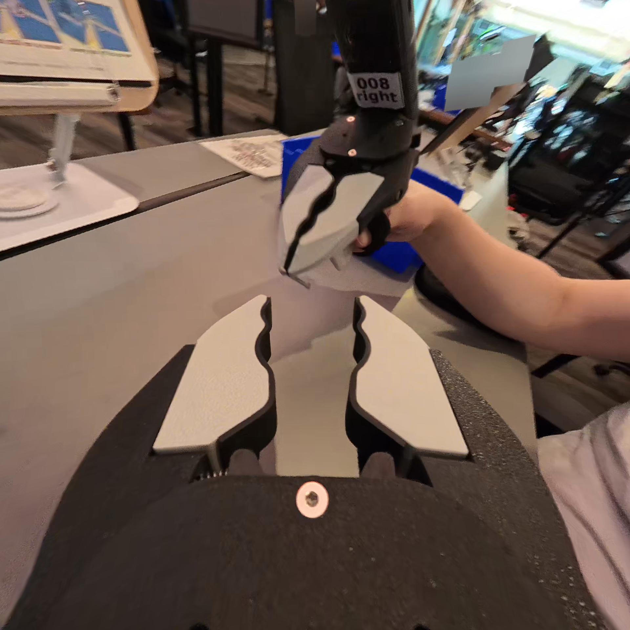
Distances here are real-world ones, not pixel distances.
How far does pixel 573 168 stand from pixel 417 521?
2.407m

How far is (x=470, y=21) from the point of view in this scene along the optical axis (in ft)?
15.240

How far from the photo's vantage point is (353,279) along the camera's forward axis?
40.1cm

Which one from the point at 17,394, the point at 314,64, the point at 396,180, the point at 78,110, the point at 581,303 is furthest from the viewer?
the point at 314,64

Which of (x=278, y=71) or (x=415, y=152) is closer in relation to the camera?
(x=415, y=152)

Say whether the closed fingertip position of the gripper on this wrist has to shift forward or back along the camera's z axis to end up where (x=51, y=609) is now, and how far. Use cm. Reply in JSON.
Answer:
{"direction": "back", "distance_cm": 10.4}

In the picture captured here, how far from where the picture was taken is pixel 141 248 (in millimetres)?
335

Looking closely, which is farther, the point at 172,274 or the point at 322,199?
the point at 172,274

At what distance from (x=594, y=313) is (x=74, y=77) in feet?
2.007

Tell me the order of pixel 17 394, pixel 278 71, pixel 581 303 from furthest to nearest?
pixel 278 71 → pixel 581 303 → pixel 17 394

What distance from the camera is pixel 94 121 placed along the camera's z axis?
2.155 m

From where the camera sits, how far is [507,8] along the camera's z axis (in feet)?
14.496

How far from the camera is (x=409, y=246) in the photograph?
16.06 inches

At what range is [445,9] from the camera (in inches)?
186.01

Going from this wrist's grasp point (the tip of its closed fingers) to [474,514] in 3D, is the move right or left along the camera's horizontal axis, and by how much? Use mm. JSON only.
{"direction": "right", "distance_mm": 30}

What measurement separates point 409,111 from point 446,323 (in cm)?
27.8

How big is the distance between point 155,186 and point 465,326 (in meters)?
0.541

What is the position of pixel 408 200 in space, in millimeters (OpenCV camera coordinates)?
(83, -101, 235)

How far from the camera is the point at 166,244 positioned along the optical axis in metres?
0.350

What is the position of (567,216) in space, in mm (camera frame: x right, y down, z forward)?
(1660, -647, 1740)

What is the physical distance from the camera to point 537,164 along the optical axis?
5.578 feet

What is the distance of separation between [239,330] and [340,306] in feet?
0.864

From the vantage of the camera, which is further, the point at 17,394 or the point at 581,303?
the point at 581,303

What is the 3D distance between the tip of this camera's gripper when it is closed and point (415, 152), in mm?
136

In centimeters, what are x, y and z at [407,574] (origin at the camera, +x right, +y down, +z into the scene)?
(1.4, 4.0, 4.1)

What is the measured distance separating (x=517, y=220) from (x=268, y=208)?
170.7 cm

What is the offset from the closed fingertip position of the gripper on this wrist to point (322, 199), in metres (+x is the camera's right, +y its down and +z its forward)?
(0.006, -0.076, 0.049)
